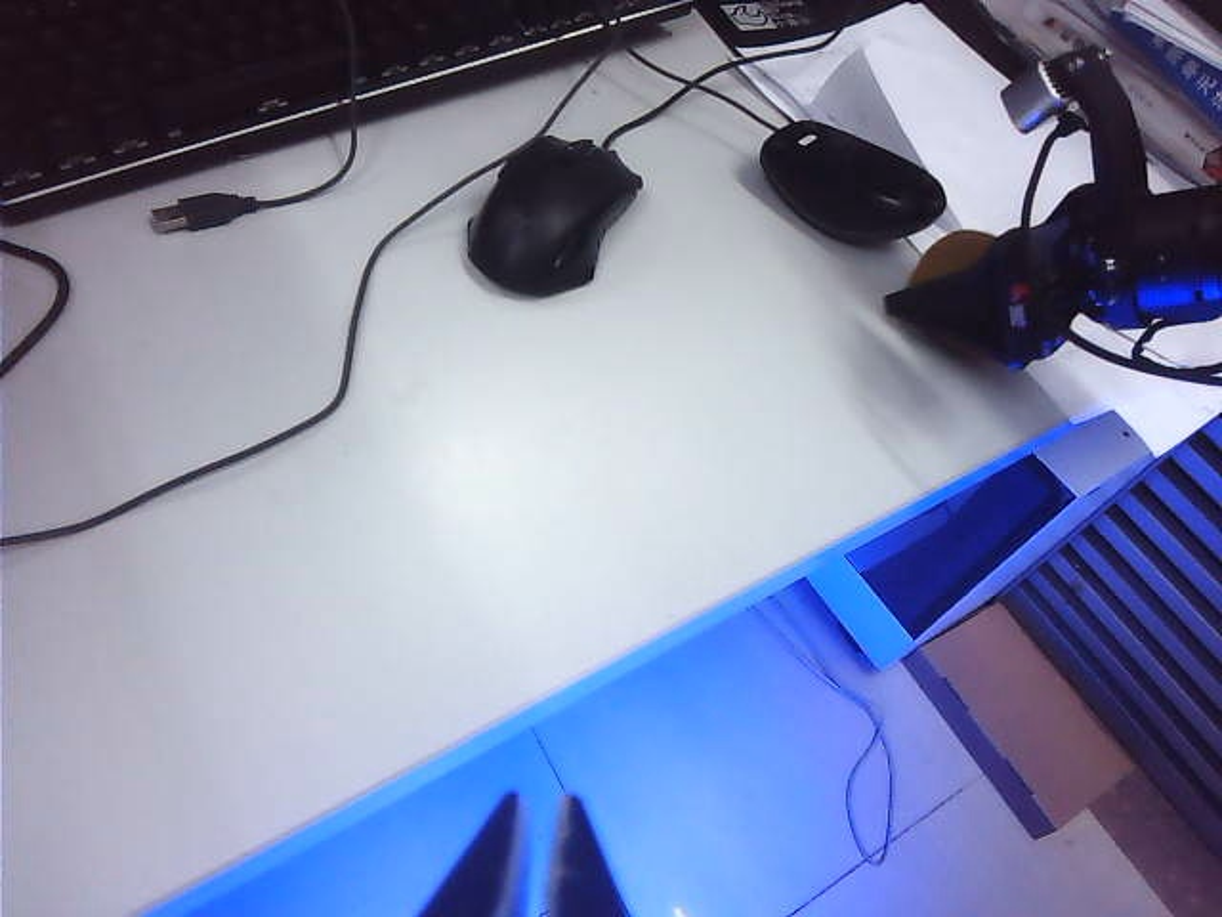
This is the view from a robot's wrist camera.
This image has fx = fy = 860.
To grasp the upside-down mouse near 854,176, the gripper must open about 5.9 cm.
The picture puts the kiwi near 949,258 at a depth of 44.3 cm.
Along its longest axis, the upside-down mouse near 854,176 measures 10.3 cm.
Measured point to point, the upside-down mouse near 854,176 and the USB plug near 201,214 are 33.4 cm apart.
